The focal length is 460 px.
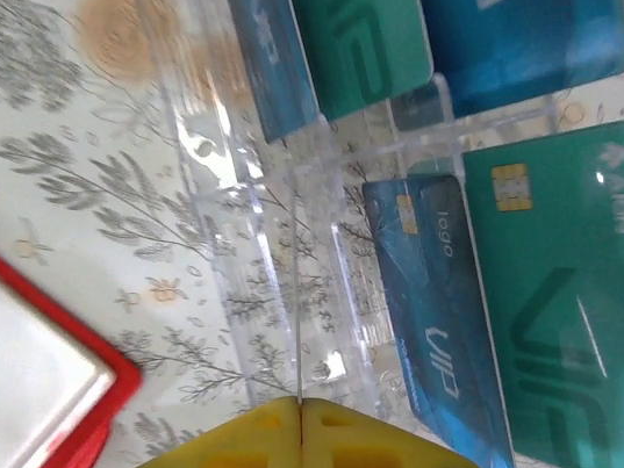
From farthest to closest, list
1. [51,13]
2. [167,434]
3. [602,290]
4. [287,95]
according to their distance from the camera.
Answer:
1. [167,434]
2. [51,13]
3. [287,95]
4. [602,290]

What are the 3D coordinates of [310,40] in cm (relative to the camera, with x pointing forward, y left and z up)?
(12.9, 0.0, 5.5)

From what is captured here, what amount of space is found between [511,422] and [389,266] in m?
0.056

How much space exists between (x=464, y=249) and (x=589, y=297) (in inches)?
1.12

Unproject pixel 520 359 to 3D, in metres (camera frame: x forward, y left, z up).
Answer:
(0.117, -0.054, -0.032)

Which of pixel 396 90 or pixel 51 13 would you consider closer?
pixel 396 90

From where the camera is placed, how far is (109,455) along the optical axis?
209mm

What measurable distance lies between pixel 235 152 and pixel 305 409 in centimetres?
13.3

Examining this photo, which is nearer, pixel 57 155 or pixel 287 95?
pixel 287 95

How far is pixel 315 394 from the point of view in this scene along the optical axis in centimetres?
20.9

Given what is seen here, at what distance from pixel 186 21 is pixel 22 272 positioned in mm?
130

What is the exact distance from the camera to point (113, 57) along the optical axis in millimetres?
185

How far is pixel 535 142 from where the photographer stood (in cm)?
10.1

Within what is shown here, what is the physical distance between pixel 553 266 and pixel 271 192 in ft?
0.391

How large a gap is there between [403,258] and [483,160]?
0.122 feet

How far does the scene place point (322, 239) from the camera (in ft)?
0.655

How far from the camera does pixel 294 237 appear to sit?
0.199m

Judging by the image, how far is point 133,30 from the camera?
0.184 meters

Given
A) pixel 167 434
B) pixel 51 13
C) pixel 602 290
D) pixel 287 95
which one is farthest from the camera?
pixel 167 434

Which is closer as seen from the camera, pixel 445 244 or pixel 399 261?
pixel 445 244

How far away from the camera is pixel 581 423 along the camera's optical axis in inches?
4.33

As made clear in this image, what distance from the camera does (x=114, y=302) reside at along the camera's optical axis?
0.655 feet

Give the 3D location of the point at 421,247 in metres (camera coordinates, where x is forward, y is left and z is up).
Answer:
(0.123, -0.029, -0.004)
